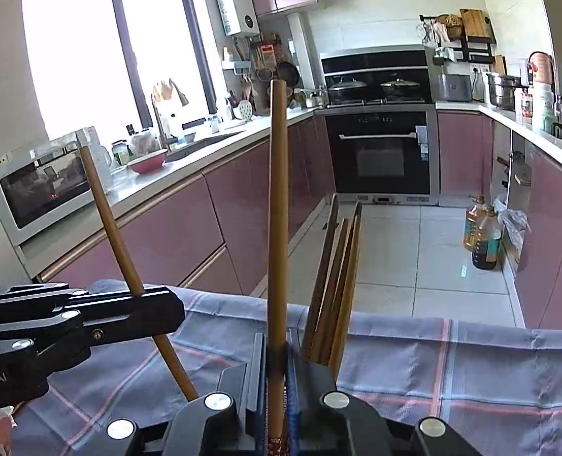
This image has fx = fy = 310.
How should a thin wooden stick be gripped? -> Gently, around its middle
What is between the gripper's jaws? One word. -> Stick
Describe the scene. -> Several thin wooden sticks stand upright near a black gripper, in front of a plaid cloth. Behind them is a kitchen with purple cabinets, pale counters and a built-in black oven. A bright window is on the left, and bottles stand on the tiled floor at the right.
For this image, determine the depth of the oven at x=380, y=153. Answer in m. -> Approximately 2.230m.
What's the distance to the purple plaid cloth at x=499, y=386 from the camera position? Answer in m. -> Roughly 0.211m from the viewpoint.
What is the depth value of the spot at pixel x=45, y=244? Answer in m. -> 0.644m.
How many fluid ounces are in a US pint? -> 16 fluid ounces
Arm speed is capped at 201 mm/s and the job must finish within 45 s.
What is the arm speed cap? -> The arm speed is capped at 201 mm/s.
